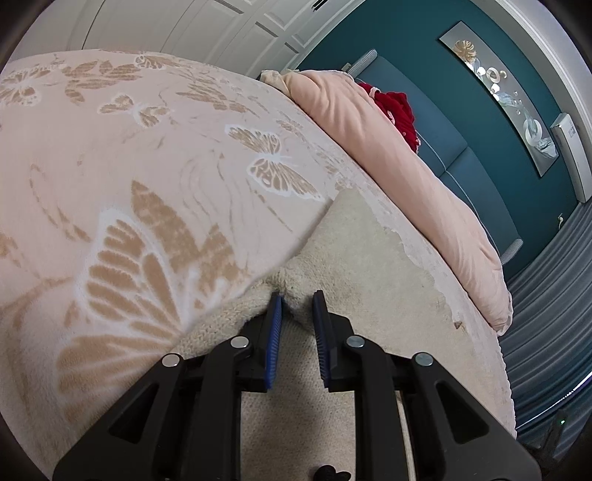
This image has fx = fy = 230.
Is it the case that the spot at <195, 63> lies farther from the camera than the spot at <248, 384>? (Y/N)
Y
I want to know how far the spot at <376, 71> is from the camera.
120.6cm
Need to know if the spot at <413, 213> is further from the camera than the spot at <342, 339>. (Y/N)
Y
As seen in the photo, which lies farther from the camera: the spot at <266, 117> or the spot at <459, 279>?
The spot at <459, 279>
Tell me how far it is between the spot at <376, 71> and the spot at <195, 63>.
144.6cm
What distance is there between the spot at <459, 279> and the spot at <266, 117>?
93.7cm
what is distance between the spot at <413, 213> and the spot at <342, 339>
69.4cm
